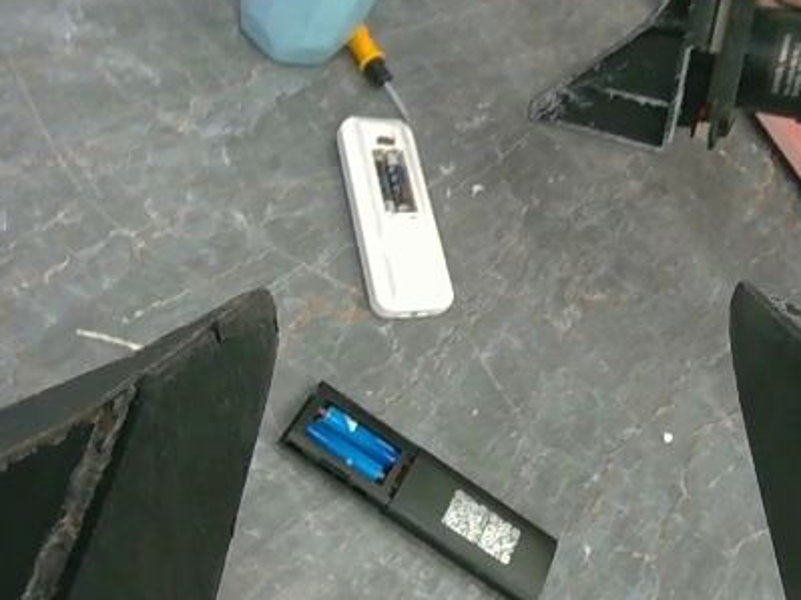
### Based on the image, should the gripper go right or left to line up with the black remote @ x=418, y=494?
left

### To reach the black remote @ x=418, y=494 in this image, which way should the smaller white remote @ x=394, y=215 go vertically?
down

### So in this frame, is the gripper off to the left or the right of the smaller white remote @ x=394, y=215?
right

